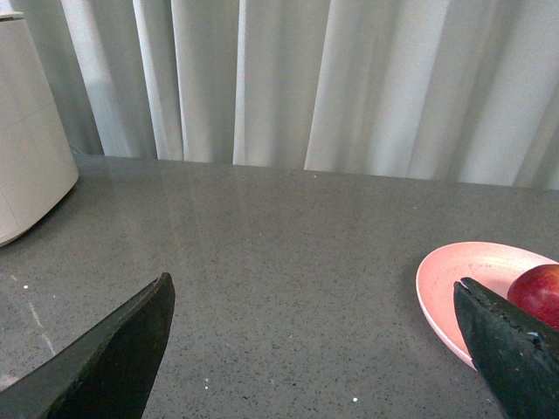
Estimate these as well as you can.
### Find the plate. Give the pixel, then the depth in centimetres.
(441, 278), 44.4cm

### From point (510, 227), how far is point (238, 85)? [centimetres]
52.5

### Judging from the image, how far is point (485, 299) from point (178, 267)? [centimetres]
43.4

